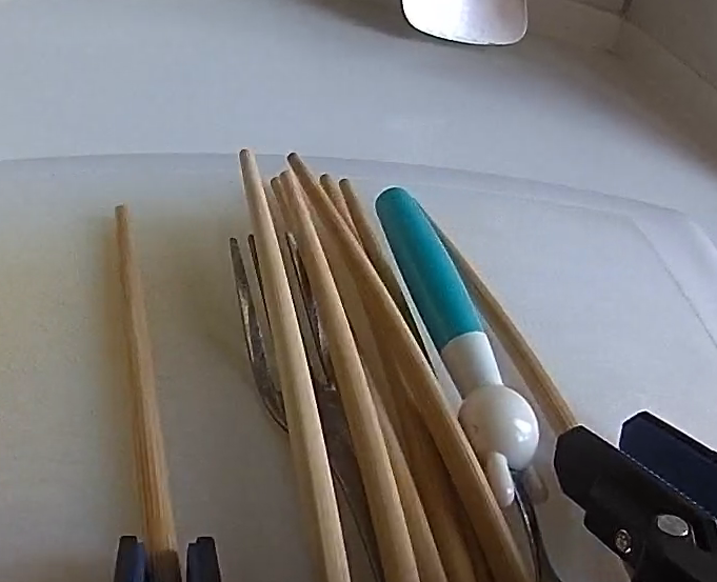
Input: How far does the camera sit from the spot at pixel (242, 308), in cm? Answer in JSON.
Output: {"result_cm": 17.8}
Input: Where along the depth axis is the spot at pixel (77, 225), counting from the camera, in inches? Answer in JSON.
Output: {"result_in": 7.5}
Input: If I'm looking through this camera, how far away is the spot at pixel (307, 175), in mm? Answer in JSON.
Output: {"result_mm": 201}
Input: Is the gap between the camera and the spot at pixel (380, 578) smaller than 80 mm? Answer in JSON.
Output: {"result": false}
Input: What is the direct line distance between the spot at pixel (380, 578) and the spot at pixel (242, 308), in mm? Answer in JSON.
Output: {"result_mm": 85}
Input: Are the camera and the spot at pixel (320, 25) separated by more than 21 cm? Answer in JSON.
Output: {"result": true}
